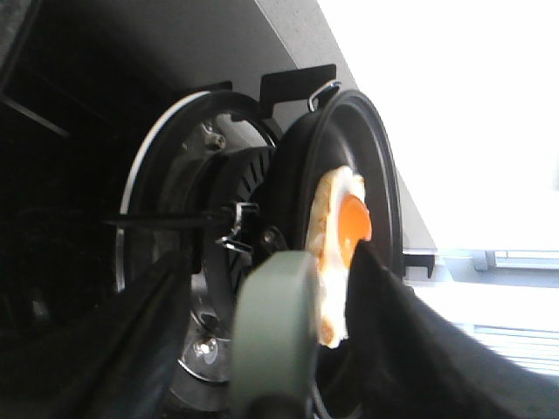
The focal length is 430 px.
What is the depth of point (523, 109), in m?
0.549
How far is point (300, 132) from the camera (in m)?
0.178
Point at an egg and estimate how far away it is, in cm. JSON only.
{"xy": [341, 218], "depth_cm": 23.5}
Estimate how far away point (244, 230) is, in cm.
16.7
